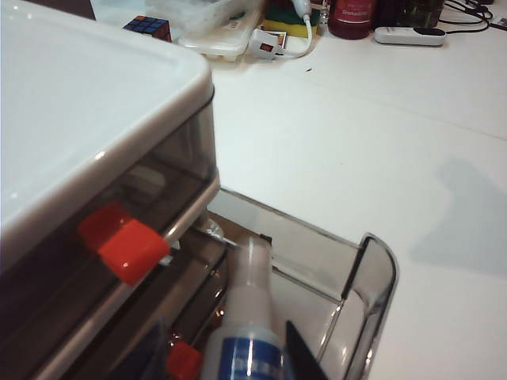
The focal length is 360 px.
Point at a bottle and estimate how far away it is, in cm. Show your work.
Position in the image: (349, 21)
Endpoints: (329, 19), (371, 19)
Apparent size = 371 − 329 = 42 px
Actual size ≈ 8.1 cm
Distance from the camera = focal length × actual size / apparent size = 360 × 8.1 / 42 = 69.4 cm
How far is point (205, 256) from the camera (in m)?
0.187
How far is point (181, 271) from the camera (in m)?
0.182
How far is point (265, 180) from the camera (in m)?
0.442
